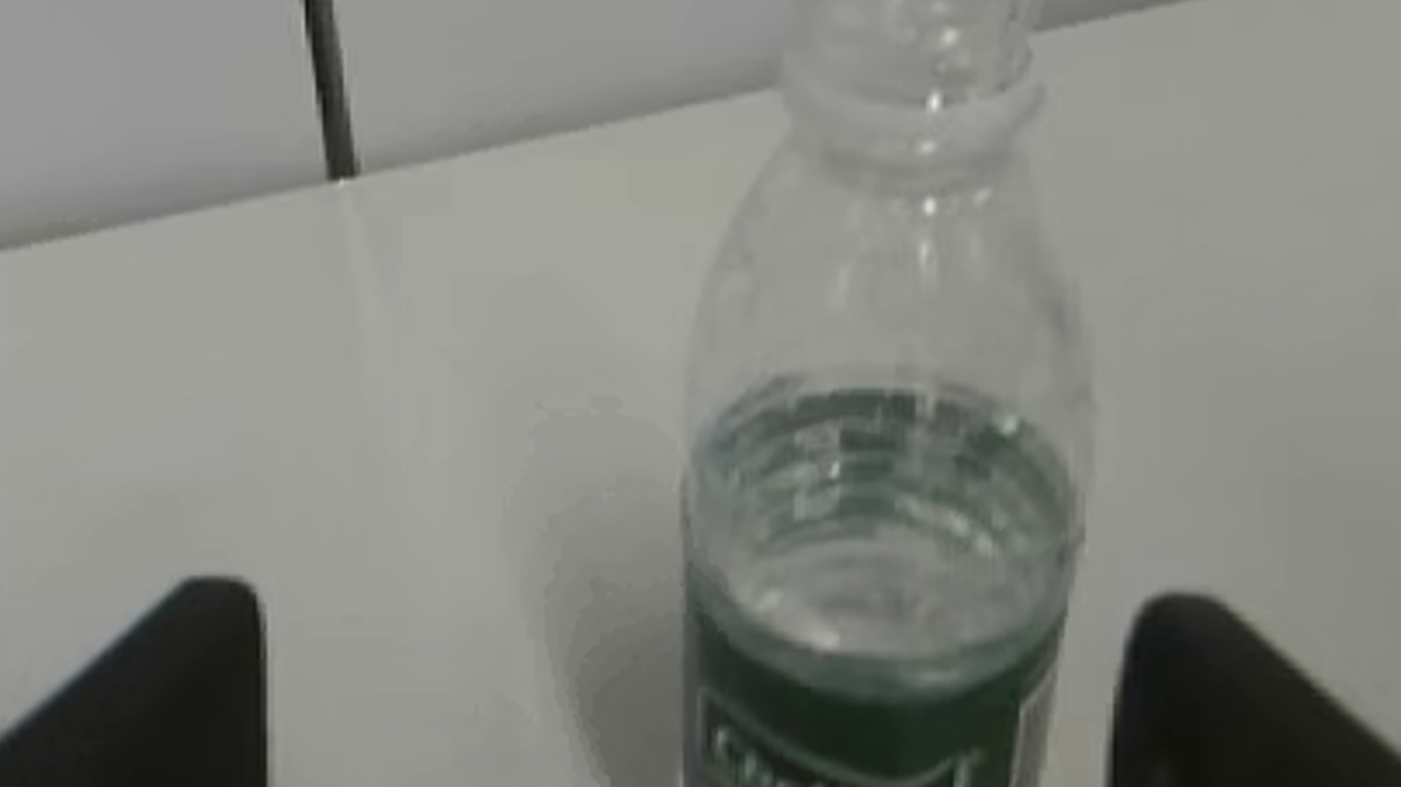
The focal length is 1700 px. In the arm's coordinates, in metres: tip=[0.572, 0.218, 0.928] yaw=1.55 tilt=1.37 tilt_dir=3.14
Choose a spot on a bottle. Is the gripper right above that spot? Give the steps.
Bottle: at (889, 584)
Going straight down, the gripper lands: below the image
Gap right in the image ≈ 0.021 m
Gap up in the image ≈ 0.081 m
Image right, in the arm's axes = (cos(yaw), sin(yaw)) = (cos(1.55), sin(1.55)) = (0.021, 1.000)
Image up, in the arm's axes = (-sin(yaw), cos(yaw)) = (-1.000, 0.021)
Move = gap right × image right + gap up × image up = 0.021 × (0.021, 1.000) + 0.081 × (-1.000, 0.021) = (-0.081, 0.023) m
Goal = tip + move = (0.572, 0.218) + (-0.081, 0.023) = (0.491, 0.241) m
Distance to move = √((-0.081)² + 0.023²) = 0.084 m
Lined up (within 0.02 m)? 0.084 ≥ 0.02, so no
